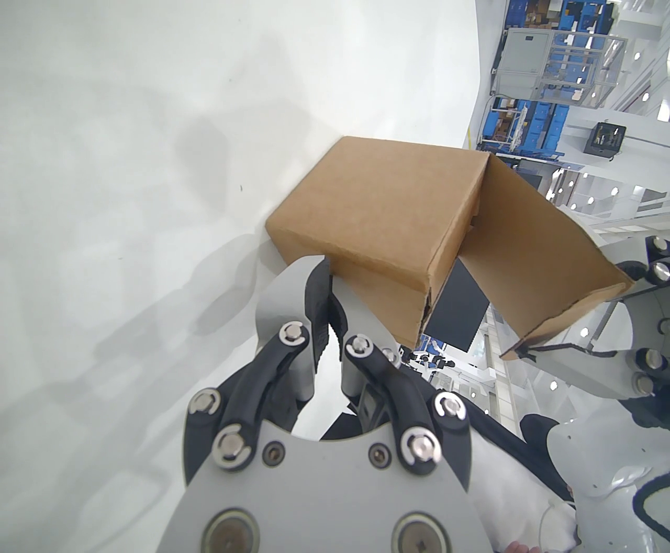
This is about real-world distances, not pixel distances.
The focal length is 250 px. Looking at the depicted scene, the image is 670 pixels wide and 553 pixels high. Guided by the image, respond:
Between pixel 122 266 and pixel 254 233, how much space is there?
2.14 inches

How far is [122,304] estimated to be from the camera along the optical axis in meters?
0.079

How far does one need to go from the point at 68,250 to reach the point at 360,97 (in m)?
0.173

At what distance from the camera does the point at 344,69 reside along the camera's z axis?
0.446 feet

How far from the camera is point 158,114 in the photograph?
7.2 cm

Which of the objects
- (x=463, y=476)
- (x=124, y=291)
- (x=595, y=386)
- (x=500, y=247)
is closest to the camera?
(x=463, y=476)

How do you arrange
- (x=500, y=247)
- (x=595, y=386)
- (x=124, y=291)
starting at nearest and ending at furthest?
(x=124, y=291)
(x=595, y=386)
(x=500, y=247)

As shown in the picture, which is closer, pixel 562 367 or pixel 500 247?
pixel 562 367

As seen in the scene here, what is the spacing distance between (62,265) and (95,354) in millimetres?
31

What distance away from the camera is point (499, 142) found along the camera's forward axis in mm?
5480

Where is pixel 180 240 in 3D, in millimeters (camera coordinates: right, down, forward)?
(-53, -14, 90)

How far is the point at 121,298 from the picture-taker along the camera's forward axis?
79mm

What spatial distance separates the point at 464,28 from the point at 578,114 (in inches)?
301.46

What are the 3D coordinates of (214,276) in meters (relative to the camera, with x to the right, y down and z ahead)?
(-0.048, -0.002, 0.107)

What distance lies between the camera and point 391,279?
0.325 feet

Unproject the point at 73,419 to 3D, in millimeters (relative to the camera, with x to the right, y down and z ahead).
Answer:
(-83, 46, 75)

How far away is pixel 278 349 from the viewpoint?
77 mm

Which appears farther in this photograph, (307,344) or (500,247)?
(500,247)

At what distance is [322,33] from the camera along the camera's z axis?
0.114 meters

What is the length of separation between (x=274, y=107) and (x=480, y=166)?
0.099 meters

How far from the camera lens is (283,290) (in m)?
0.089

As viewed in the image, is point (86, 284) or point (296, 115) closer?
point (86, 284)

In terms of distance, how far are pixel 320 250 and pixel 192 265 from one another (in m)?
0.052
